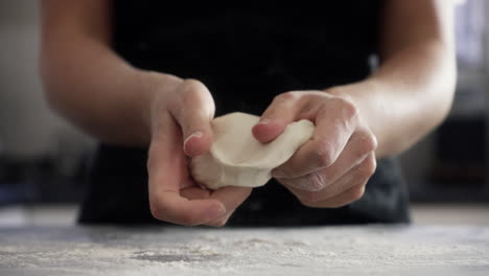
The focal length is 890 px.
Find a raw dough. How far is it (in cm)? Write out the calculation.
Position in the image: (246, 152)
Opposite edges: (191, 170), (313, 130)
Apparent size = sqrt((313 - 191)**2 + (170 - 130)**2) = 128 px
Real size ~ 9.5 cm
Depth = focal length * real size / apparent size = 890 * 9.5 / 128 = 66.1 cm
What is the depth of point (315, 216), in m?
0.889
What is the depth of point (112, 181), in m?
0.923
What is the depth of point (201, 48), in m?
0.939
